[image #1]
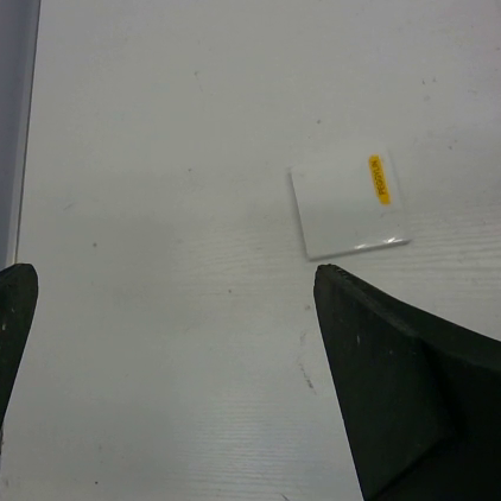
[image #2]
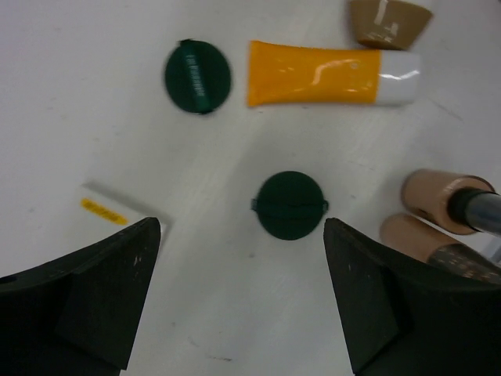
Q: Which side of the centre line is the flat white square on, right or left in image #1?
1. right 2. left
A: 1
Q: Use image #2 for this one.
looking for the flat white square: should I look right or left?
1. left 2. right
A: 1
